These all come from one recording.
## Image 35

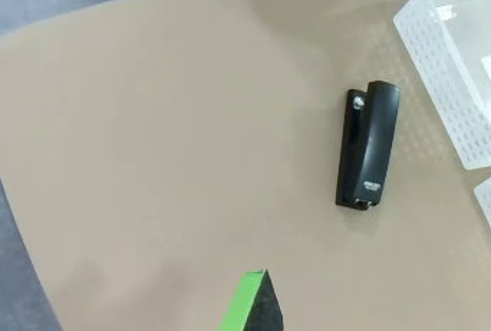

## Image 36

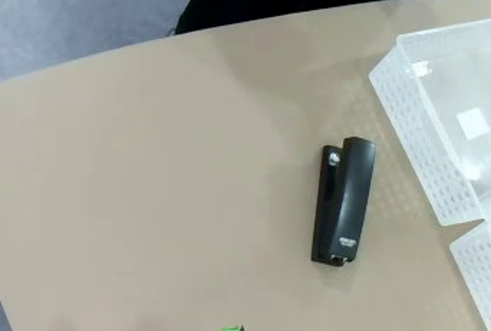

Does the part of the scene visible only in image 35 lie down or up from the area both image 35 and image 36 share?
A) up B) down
B

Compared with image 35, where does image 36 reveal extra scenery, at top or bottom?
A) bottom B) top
B

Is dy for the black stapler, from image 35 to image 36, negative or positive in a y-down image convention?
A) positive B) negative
A

